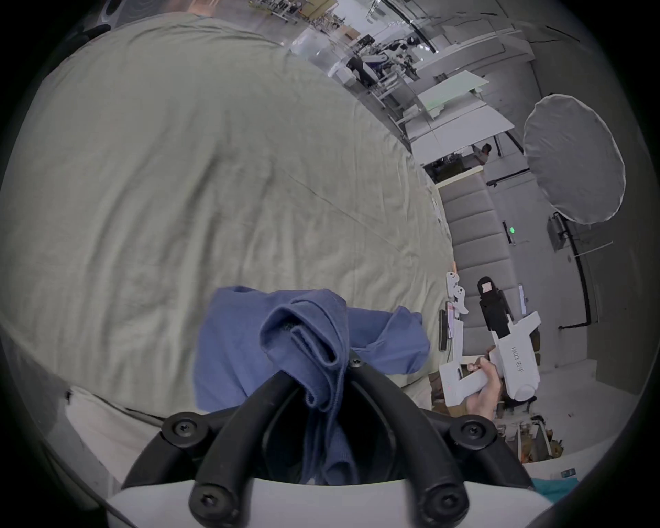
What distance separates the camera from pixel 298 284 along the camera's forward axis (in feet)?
0.917

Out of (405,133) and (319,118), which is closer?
(319,118)

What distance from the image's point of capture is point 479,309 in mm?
812

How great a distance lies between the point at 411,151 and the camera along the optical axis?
113.83 inches

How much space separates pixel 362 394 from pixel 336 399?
0.72 inches

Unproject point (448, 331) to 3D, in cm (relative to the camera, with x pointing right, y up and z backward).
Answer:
(49.3, -27.7, -69.5)

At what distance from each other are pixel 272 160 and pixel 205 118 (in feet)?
0.477

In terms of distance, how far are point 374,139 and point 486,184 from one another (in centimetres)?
88.0

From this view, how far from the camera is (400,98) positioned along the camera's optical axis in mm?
3644

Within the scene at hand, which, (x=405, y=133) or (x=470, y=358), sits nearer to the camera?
(x=470, y=358)

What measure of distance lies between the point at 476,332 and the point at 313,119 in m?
1.136

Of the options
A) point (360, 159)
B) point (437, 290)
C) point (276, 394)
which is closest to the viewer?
point (276, 394)

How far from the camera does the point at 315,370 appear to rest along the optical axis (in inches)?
3.34

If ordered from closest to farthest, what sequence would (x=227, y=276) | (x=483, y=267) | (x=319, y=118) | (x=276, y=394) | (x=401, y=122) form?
1. (x=276, y=394)
2. (x=227, y=276)
3. (x=319, y=118)
4. (x=483, y=267)
5. (x=401, y=122)

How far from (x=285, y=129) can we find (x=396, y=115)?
468.6cm

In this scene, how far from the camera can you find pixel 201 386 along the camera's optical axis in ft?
0.499

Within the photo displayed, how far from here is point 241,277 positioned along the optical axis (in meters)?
0.224

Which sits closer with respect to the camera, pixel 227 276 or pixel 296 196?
pixel 227 276

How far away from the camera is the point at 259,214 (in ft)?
0.856

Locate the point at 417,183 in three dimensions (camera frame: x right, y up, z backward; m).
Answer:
(0.435, 0.406, -0.861)

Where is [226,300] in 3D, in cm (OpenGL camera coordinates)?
(-11.5, -3.9, -19.5)

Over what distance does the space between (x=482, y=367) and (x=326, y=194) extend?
0.423 m

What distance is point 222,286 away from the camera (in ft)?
0.673
